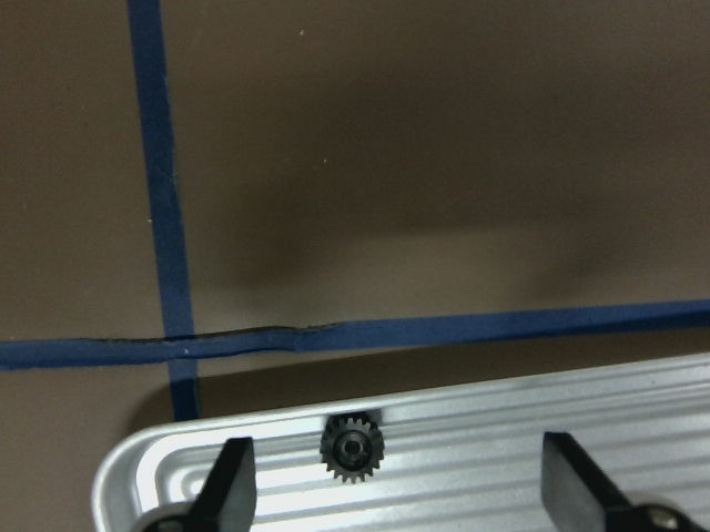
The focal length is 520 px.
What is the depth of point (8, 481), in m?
0.190
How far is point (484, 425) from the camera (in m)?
0.189
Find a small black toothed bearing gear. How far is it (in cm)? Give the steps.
Pixel: (351, 442)
Endpoints: (348, 414), (356, 478)
Apparent span = √((356 − 348)² + (478 − 414)²) = 64 px
Physical span ≈ 2.3 cm
Distance = focal length × physical span ÷ apparent span = 520 × 2.3 ÷ 64 = 18.7 cm
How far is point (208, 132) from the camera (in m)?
0.174
